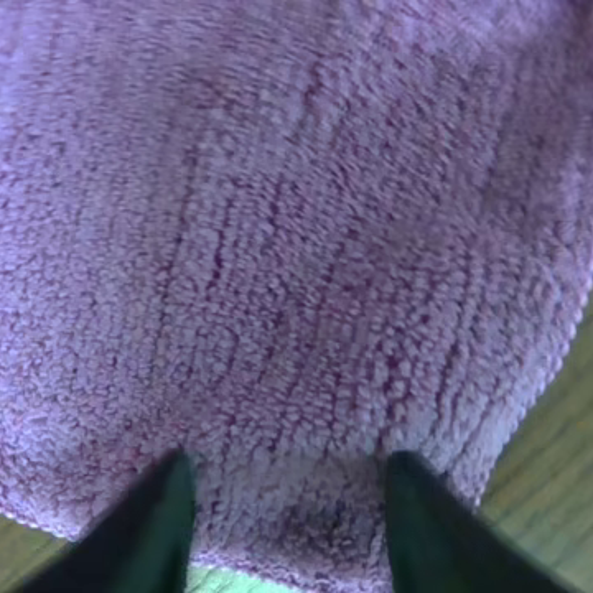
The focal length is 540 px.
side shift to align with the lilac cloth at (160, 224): Left: 23 mm
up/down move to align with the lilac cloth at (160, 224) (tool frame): Up: 41 mm
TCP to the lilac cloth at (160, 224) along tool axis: 24 mm
